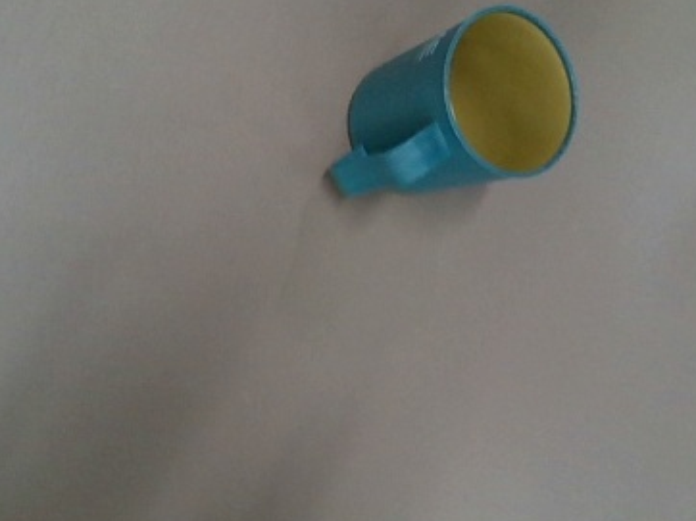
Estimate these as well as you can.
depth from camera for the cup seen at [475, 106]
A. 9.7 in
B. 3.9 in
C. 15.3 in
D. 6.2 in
C
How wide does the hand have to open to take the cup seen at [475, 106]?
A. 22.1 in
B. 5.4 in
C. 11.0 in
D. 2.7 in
D
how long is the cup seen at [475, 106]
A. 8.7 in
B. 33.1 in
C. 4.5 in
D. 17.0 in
C
